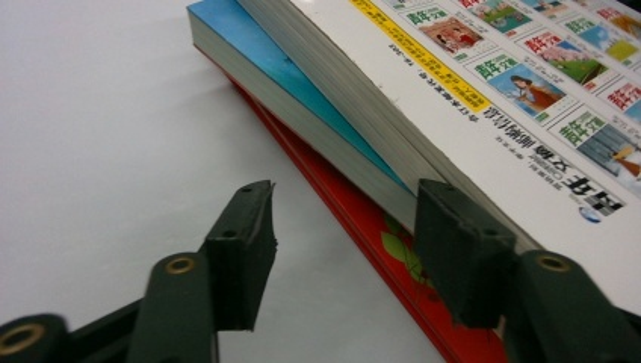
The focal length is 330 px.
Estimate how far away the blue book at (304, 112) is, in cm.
14.0
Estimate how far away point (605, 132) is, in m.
0.107
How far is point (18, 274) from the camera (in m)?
0.126
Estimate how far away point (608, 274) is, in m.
0.076
